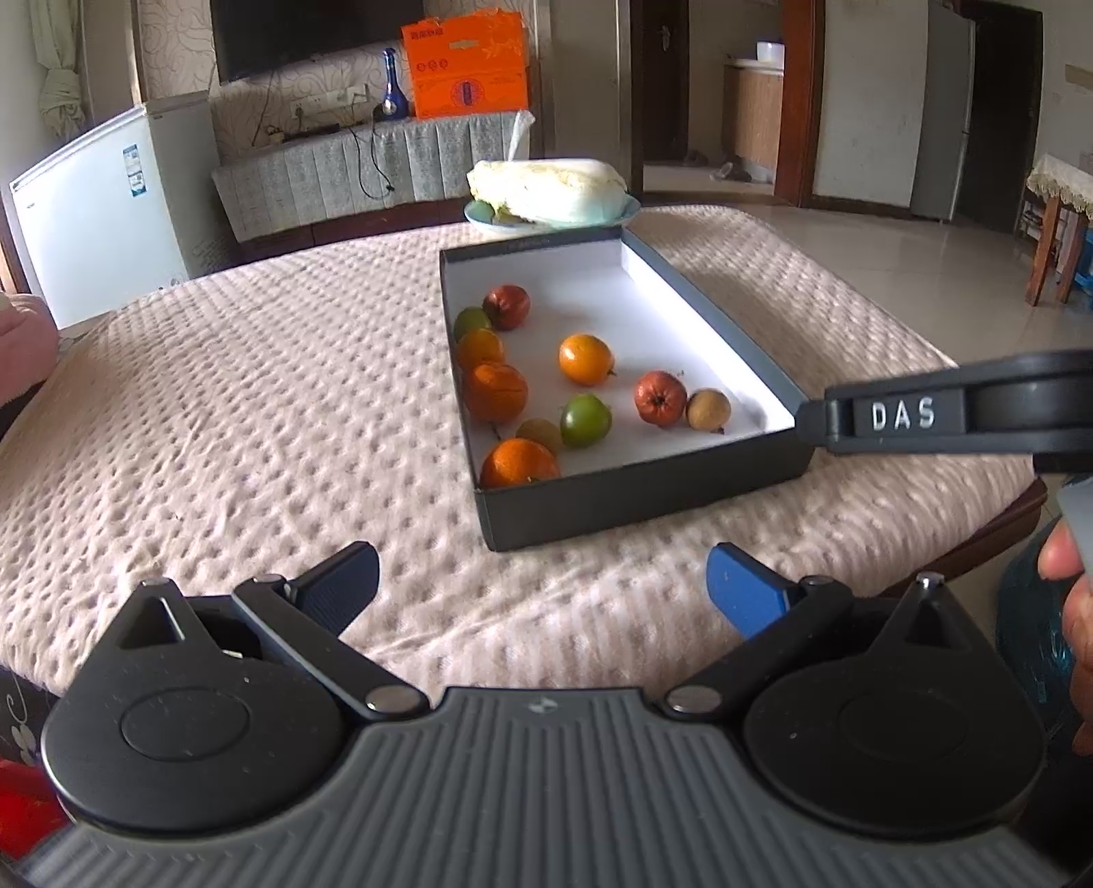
How broad is the red fruit at x=658, y=393? Answer: 0.1 feet
Tell me which of the red fruit at x=658, y=393 and the blue bottle at x=393, y=109 is more distant from the lens. Answer: The blue bottle
Distance between the red fruit at x=658, y=393 and the blue bottle at x=393, y=109 please Answer: 6.5 feet
how far away is the orange bag at x=468, y=66 from the camera in this shot Answer: 4.6 feet
